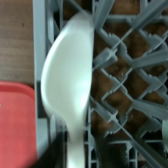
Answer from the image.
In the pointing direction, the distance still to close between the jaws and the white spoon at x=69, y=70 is 3.6 centimeters.
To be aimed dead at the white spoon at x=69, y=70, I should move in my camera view up.
